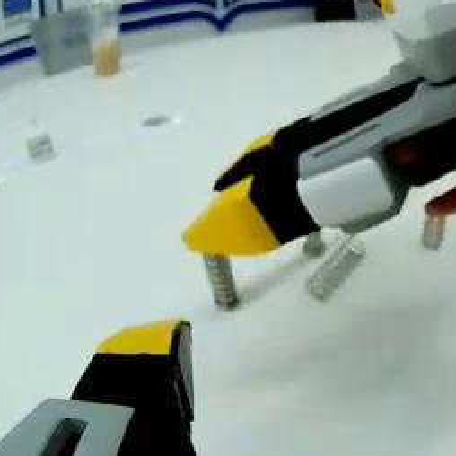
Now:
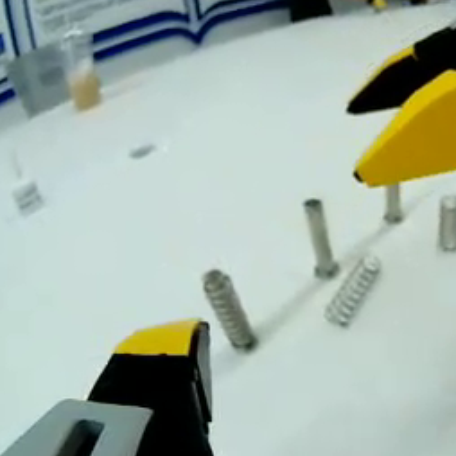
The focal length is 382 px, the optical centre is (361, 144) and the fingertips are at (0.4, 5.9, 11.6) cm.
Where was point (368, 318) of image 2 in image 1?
[349, 296]
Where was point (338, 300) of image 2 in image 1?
[320, 276]
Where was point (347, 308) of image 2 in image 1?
[329, 285]
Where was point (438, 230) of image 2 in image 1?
[422, 228]
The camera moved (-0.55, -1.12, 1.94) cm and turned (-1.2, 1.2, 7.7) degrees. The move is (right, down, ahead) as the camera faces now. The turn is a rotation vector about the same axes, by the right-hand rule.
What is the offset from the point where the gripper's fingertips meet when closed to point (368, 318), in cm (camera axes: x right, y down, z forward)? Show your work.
Same point in image 1: (349, 296)
Lens distortion: too large to triangulate
Depth by eye: about 20.8 cm
Right of the camera: about 0.4 cm
Down from the camera: about 10.3 cm
Offset = (right, down, depth) - fingertips = (0.4, 10.3, 20.8) - (0.4, 5.9, 11.6) = (0.0, 4.4, 9.2) cm
If I closed now, would that point be between the fingertips? no
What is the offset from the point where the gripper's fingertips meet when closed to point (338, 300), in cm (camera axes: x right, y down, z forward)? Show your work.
Same point in image 1: (320, 276)
Lens distortion: too large to triangulate
Depth by eye: about 21.3 cm
Right of the camera: about -1.4 cm
Down from the camera: about 9.3 cm
Offset = (right, down, depth) - fingertips = (-1.4, 9.3, 21.3) - (0.4, 5.9, 11.6) = (-1.8, 3.4, 9.7) cm
If I closed now, would that point be between the fingertips? no
